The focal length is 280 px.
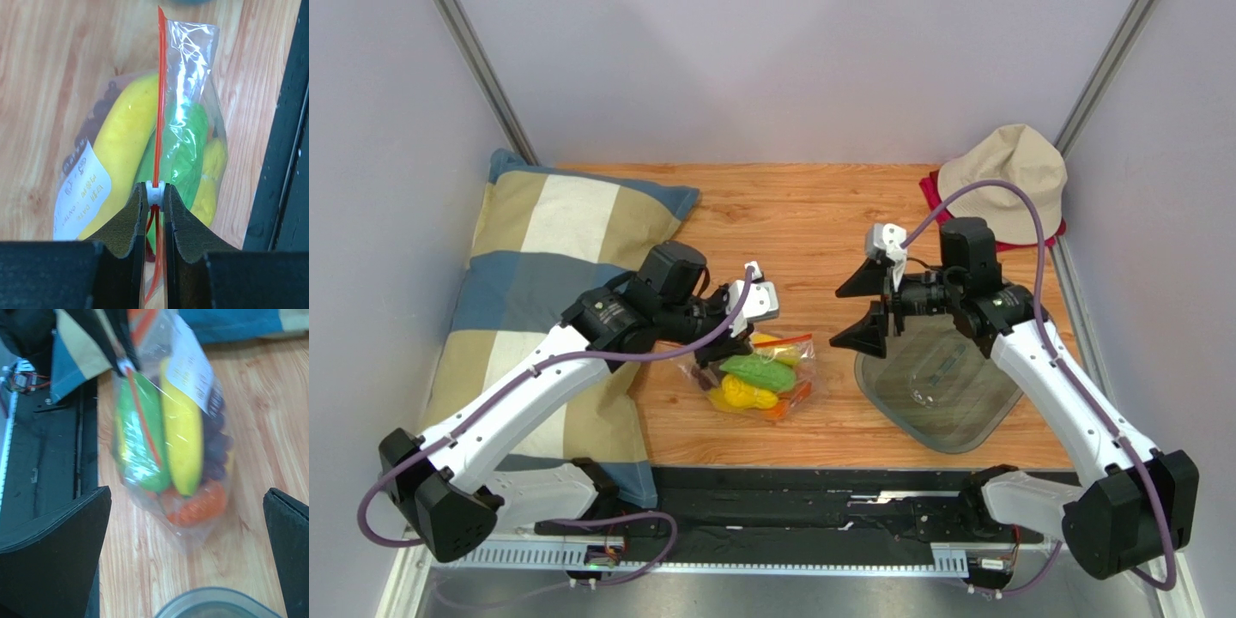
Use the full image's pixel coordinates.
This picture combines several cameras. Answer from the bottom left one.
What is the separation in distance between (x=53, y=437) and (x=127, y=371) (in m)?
0.302

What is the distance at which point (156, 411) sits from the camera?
0.804 ft

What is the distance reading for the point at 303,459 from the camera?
0.377m

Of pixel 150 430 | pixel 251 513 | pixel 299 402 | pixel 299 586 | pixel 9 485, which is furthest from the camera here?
pixel 9 485

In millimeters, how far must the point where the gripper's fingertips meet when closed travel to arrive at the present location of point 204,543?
240

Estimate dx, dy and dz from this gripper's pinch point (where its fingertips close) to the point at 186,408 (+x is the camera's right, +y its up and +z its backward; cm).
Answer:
(1.3, 6.6, -9.9)

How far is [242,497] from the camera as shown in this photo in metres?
0.377

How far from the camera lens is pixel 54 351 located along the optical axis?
467 millimetres

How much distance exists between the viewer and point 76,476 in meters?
0.456

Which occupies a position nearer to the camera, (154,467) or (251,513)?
(154,467)

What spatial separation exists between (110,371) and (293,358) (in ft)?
1.079

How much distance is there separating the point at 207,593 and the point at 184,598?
0.078 ft

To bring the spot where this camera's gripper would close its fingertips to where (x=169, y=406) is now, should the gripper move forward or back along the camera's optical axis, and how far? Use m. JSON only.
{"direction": "forward", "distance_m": 0.100}

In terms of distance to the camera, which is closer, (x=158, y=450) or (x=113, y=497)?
(x=158, y=450)

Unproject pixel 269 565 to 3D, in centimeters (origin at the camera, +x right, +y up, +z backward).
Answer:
(14.5, -12.9, -33.5)

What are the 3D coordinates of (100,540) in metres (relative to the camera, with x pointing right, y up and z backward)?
(-0.026, -0.038, -0.139)

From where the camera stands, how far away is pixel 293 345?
0.459 meters

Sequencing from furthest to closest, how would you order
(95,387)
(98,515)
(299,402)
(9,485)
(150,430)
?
(95,387), (9,485), (299,402), (150,430), (98,515)

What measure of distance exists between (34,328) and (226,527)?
0.412m

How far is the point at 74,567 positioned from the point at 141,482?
143mm

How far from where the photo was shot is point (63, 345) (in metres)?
0.458

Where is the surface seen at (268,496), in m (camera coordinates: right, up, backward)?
(0.058, -0.017, -0.136)

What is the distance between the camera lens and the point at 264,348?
1.545ft

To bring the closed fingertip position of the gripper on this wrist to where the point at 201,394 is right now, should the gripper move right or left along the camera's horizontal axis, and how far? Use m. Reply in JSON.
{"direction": "right", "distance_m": 0.028}

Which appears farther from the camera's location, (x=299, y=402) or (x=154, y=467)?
(x=299, y=402)

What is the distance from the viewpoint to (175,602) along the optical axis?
0.897 feet

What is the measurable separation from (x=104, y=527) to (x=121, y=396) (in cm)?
13.2
